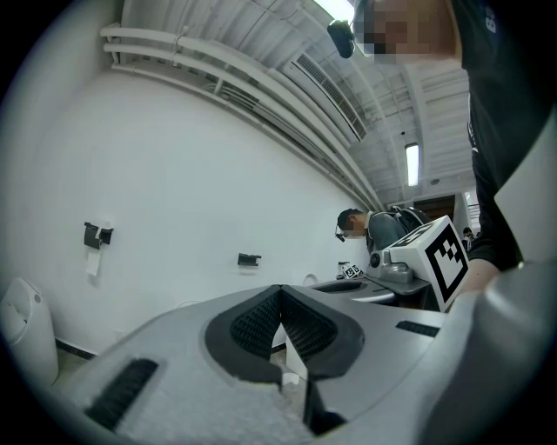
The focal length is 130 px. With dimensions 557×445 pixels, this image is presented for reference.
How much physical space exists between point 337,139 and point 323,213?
105.4cm

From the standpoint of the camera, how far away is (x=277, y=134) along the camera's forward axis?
139.2cm

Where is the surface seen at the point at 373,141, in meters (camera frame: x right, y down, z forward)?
(1.475, -1.244, 1.586)

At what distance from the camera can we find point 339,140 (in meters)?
1.481

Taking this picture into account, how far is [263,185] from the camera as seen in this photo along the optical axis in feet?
4.289

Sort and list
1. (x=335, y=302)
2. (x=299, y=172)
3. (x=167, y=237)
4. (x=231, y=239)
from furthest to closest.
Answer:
(x=299, y=172)
(x=231, y=239)
(x=167, y=237)
(x=335, y=302)

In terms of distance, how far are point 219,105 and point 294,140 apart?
103.3cm

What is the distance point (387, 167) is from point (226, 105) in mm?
2815

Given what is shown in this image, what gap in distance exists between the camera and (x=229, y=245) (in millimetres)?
1023

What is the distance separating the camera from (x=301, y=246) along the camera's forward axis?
153.2cm

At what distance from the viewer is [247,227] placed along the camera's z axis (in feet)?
3.750

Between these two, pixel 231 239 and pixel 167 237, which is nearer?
pixel 167 237

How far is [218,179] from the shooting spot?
1023 mm

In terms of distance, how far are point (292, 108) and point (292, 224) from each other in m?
1.290

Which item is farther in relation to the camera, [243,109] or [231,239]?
[243,109]

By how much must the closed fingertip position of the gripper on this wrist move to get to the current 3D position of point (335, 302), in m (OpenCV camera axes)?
(0.026, -0.004, -0.042)

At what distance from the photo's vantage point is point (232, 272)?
1006mm

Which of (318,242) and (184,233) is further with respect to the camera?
(318,242)

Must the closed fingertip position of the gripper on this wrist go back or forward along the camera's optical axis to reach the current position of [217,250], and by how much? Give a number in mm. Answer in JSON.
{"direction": "forward", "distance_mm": 846}

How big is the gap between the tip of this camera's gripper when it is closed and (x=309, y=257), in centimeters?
159.3

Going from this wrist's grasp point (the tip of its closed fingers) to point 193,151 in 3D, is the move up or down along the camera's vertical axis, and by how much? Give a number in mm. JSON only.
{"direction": "up", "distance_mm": 633}

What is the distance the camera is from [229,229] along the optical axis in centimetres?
103.9

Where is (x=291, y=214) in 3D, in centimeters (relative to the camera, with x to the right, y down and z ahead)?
(15.5, -8.1, 150.5)

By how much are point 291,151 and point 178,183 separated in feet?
4.657

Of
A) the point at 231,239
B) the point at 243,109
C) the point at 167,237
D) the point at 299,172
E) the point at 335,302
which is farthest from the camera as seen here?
the point at 299,172

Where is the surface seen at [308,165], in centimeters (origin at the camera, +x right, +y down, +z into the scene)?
(44.9, -83.8, 185.8)

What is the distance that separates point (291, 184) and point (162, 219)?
1.351m
